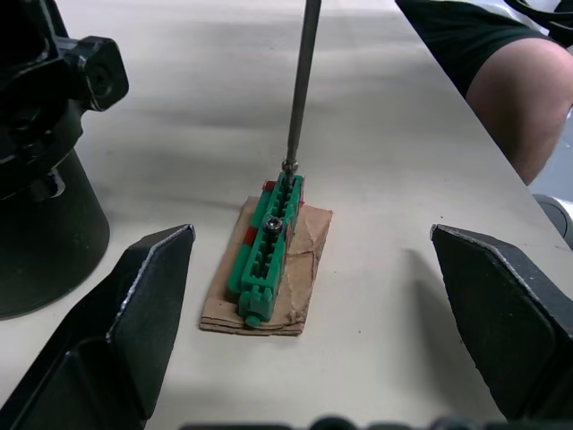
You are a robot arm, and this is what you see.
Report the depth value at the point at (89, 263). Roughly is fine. Around 4 in.
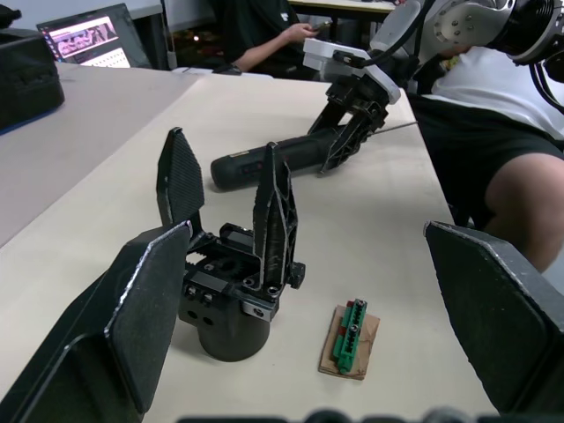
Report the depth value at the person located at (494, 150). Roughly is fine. Around 30 in.
